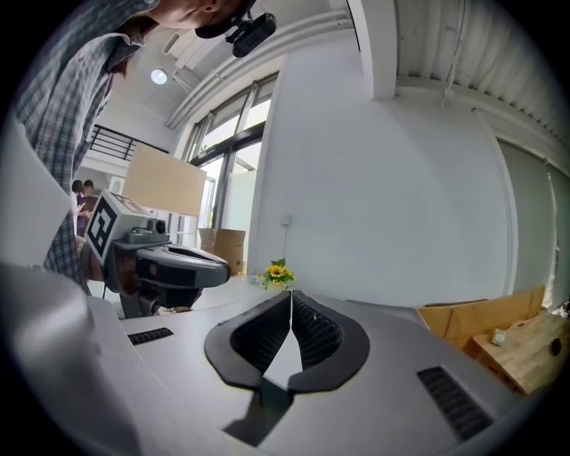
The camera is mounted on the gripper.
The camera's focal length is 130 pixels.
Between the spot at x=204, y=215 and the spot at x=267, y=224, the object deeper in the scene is the spot at x=204, y=215.
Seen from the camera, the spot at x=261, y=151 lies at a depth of 1.26 meters.
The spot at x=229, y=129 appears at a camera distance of 2.29 meters.
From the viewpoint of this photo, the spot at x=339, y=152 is 0.92 meters away.
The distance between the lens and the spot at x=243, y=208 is 1.73 meters.
